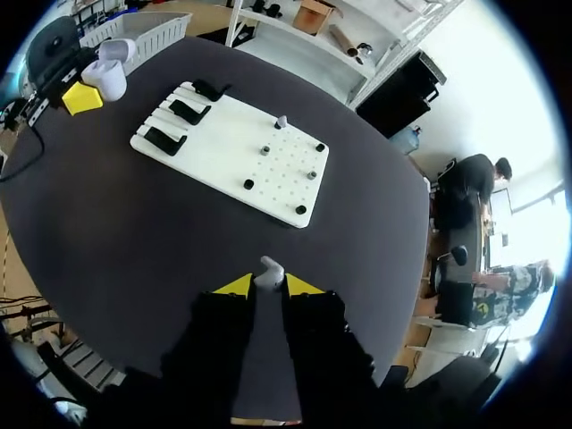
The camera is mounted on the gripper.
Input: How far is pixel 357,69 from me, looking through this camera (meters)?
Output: Somewhere near 0.94 meters.
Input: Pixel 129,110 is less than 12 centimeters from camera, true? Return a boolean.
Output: False
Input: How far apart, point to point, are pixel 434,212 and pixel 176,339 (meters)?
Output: 2.36 meters
